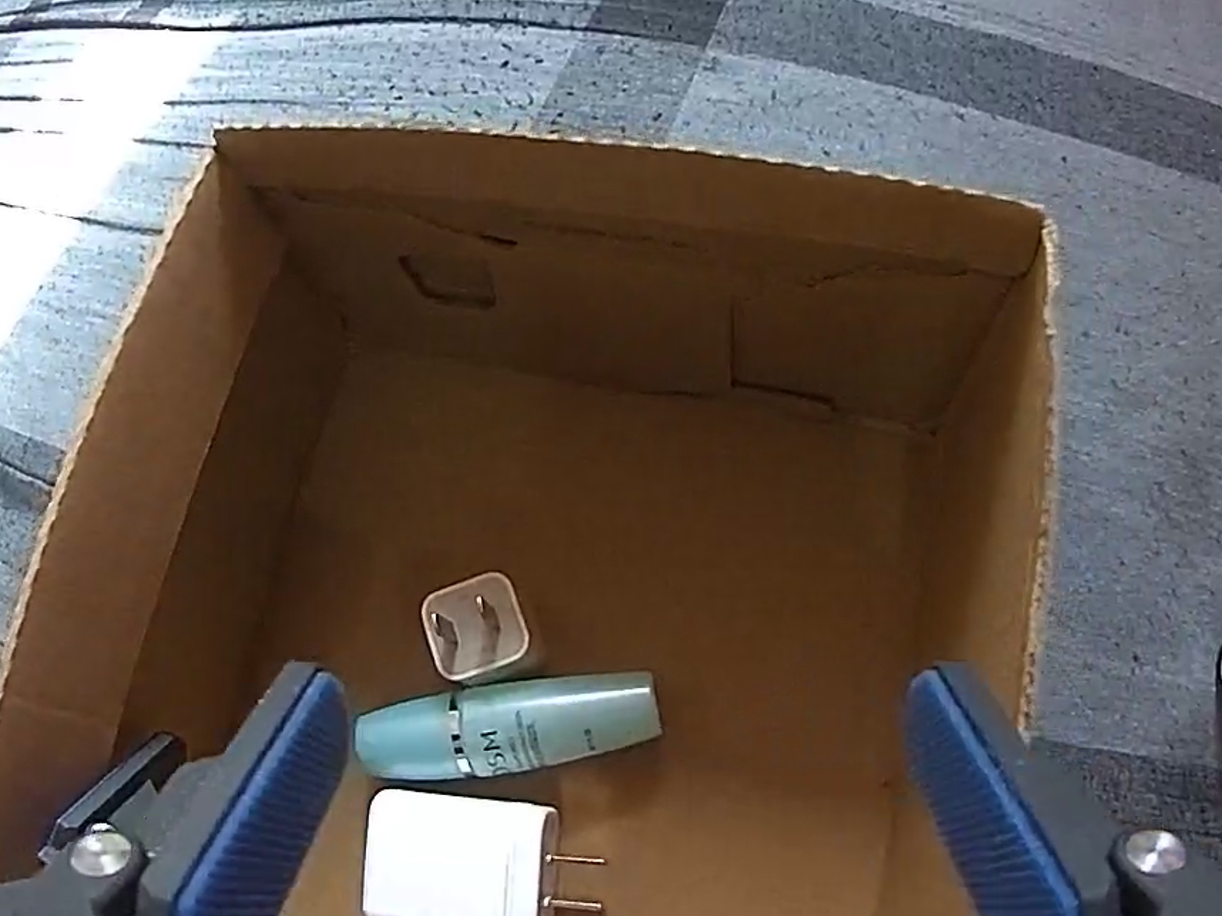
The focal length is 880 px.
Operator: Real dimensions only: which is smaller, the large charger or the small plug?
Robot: The small plug.
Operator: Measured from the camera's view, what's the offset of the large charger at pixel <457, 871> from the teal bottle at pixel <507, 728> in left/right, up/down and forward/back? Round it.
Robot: Left: 1 cm / down: 4 cm / back: 2 cm.
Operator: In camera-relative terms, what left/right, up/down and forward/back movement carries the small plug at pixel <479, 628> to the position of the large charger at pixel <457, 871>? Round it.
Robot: Left: 0 cm / down: 6 cm / back: 3 cm.
